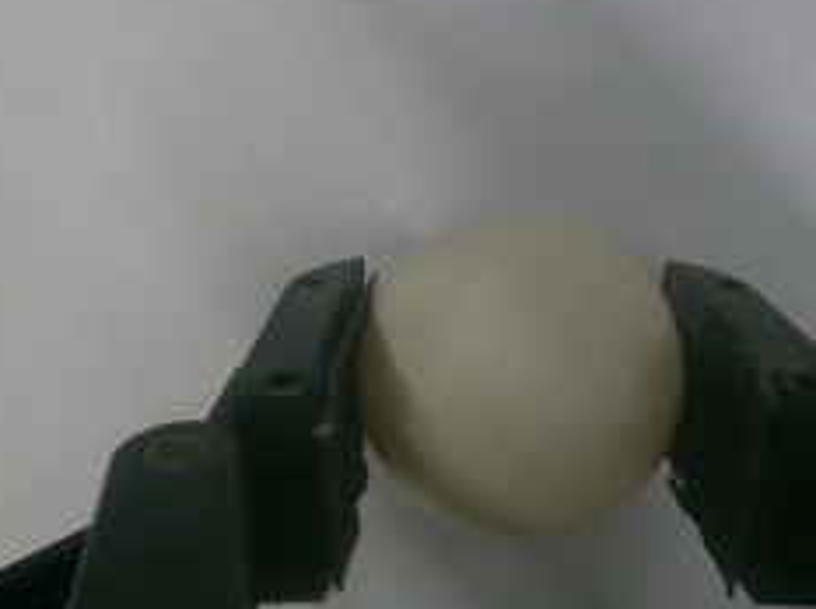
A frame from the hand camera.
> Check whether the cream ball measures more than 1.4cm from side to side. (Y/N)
Y
